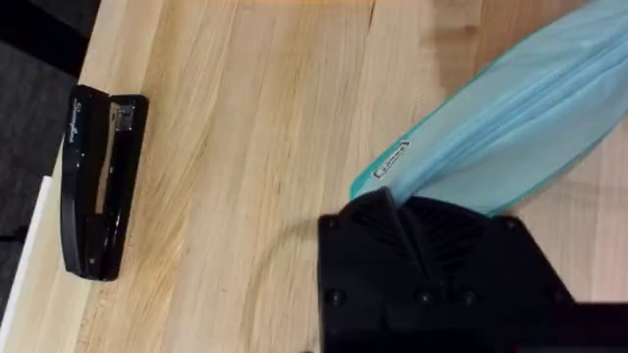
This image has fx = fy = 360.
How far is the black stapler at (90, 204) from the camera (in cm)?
32.3
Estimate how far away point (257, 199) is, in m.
0.320
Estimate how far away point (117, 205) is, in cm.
34.4
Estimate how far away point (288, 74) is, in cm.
33.5
